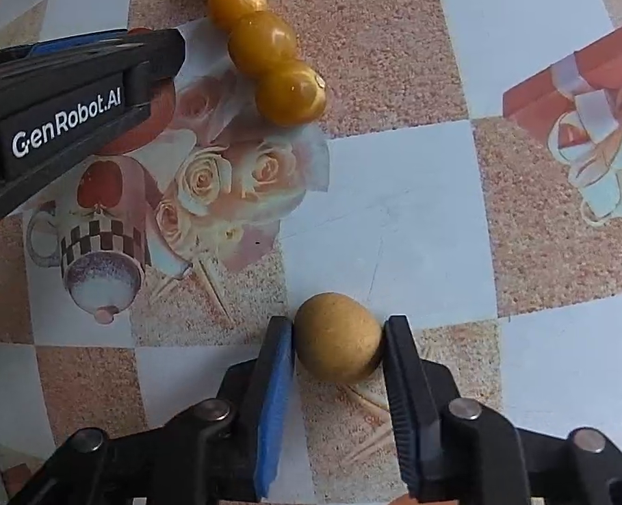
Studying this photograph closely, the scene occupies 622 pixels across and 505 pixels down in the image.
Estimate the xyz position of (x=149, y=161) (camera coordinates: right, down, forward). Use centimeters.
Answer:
(-6.3, -3.4, 15.2)

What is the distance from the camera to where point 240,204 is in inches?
5.60

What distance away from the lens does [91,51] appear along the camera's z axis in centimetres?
6.7

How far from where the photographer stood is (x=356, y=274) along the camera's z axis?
132 millimetres

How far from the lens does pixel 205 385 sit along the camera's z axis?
145 millimetres

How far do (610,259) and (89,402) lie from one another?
0.690 feet

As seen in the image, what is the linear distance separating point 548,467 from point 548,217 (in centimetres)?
8.1

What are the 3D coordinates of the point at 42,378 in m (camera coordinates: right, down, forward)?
(-0.130, 0.063, 0.168)

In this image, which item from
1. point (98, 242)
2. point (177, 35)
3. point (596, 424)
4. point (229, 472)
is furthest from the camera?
point (98, 242)

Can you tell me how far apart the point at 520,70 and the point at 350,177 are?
0.229 feet

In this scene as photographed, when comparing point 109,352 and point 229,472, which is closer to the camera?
point 229,472

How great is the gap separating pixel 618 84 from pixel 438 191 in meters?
0.080

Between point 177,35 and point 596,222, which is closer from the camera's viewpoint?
point 596,222

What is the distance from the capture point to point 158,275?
15.0 centimetres

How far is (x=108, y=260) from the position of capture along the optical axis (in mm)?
156

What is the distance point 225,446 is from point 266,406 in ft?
0.042

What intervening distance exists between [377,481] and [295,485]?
0.096 feet

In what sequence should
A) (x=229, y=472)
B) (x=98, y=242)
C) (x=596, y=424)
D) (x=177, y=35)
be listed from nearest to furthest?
(x=229, y=472)
(x=596, y=424)
(x=177, y=35)
(x=98, y=242)

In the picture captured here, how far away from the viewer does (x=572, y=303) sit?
115 mm

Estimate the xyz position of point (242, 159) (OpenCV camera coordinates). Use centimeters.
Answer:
(-2.4, -3.2, 14.2)

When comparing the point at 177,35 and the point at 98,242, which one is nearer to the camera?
the point at 177,35

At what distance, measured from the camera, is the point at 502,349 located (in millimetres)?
121

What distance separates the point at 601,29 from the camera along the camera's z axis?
4.36 inches
